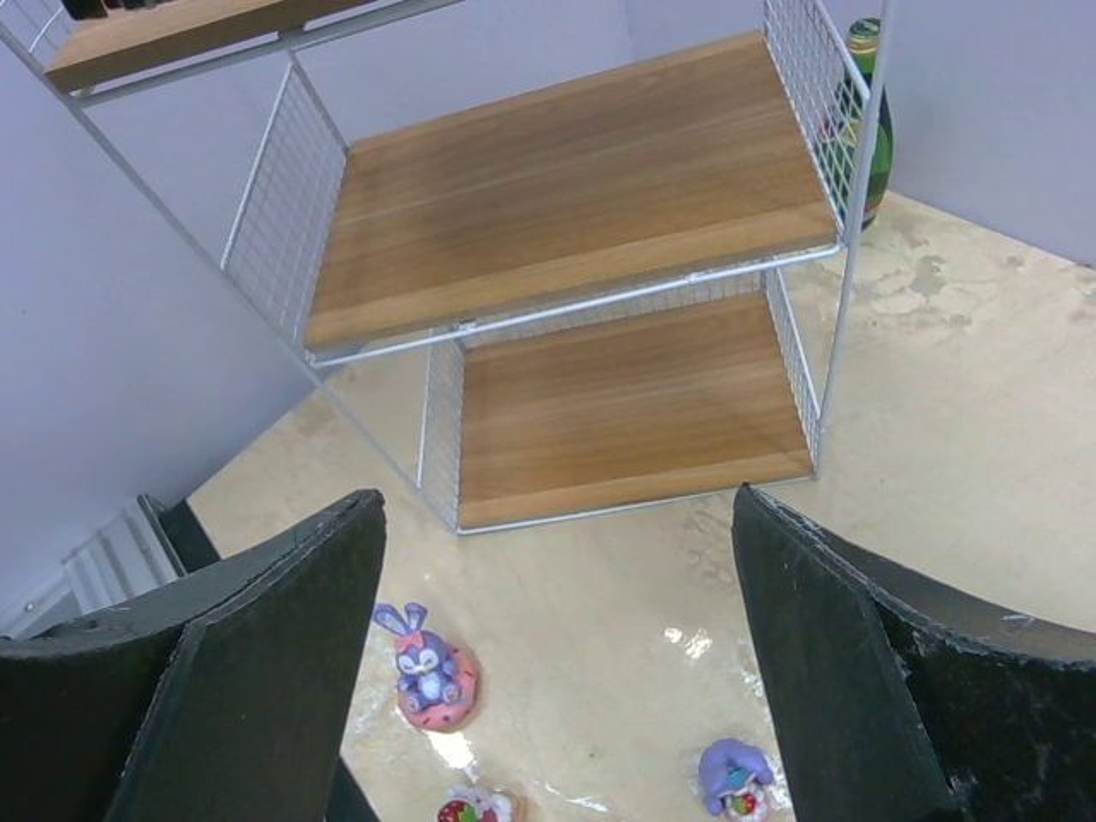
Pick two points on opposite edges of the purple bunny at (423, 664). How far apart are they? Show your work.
True size ≈ 7.4 cm
Edges: (404, 609), (437, 704)
Size in pixels = √((437 - 404)² + (704 - 609)²) = 101 px
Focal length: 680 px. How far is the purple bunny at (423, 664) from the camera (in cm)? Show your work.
Depth = focal length · true size / size in pixels = 680 · 7.4 / 101 = 49.8 cm
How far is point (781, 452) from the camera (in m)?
0.53
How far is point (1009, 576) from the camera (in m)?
0.46
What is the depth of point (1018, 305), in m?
0.56
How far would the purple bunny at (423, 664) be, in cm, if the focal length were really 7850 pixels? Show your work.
Depth = focal length · true size / size in pixels = 7850 · 7.4 / 101 = 575.1 cm
